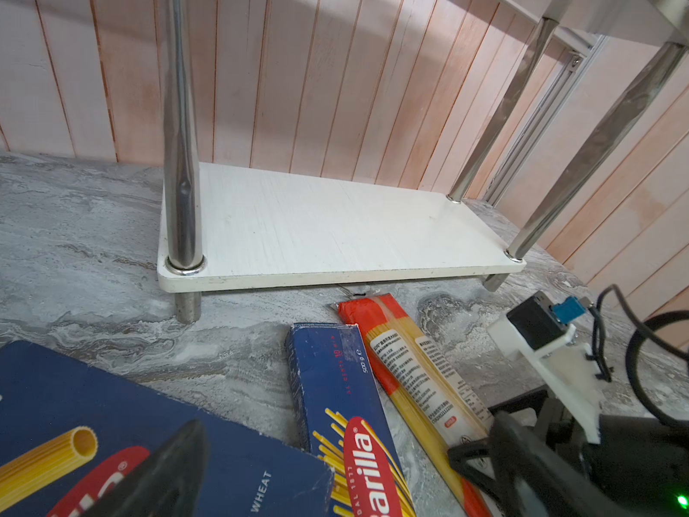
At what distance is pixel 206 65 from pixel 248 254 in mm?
331

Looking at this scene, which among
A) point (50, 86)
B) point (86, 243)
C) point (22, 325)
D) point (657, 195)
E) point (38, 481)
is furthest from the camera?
point (657, 195)

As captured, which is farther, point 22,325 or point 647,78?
point 647,78

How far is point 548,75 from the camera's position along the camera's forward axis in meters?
0.71

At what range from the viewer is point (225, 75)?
0.46 metres

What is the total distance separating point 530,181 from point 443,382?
737mm

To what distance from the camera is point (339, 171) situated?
0.64 meters

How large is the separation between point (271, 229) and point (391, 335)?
6.56 inches

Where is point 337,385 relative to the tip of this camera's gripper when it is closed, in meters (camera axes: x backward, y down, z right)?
(-0.142, 0.044, -0.006)

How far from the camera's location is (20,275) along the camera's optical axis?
26.4 centimetres

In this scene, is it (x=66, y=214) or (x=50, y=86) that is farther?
(x=50, y=86)

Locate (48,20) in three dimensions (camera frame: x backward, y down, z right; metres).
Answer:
(-0.356, -0.266, -0.352)

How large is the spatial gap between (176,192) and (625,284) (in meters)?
0.87

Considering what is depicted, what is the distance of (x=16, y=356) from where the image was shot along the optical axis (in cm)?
16.0

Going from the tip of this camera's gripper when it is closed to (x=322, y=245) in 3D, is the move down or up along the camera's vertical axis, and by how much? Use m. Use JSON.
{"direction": "up", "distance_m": 0.066}

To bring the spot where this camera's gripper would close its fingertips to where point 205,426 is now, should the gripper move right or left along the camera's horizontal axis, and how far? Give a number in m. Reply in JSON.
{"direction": "left", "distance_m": 0.077}

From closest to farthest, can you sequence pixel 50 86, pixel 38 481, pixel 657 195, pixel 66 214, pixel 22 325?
pixel 38 481, pixel 22 325, pixel 66 214, pixel 50 86, pixel 657 195

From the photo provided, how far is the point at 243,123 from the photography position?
50.7 centimetres

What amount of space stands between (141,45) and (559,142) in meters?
0.89

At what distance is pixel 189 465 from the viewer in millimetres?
82

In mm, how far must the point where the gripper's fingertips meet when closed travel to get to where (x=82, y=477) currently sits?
134

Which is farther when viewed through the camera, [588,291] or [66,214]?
[588,291]

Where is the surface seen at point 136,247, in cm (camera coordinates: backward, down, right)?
(-32.8, -1.1, -23.3)

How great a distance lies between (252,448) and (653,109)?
0.91 m

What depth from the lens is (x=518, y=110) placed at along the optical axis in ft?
2.43

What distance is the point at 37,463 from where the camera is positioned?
13.2cm

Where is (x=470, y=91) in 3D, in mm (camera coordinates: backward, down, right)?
(-658, -349, 284)
